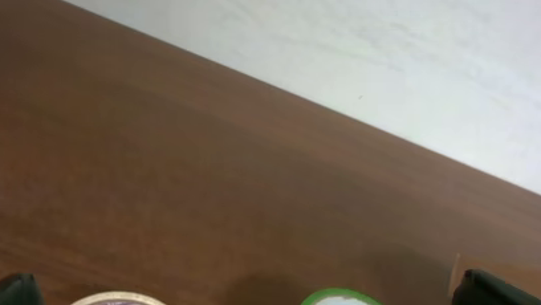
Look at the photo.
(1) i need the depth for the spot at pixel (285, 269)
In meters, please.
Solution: 0.349 m
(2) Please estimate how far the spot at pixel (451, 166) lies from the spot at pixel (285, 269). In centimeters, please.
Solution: 40.1 cm
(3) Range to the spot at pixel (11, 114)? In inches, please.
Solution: 14.3 in
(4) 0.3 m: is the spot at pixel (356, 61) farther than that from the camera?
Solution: Yes
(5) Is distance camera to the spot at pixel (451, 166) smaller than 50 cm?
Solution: No
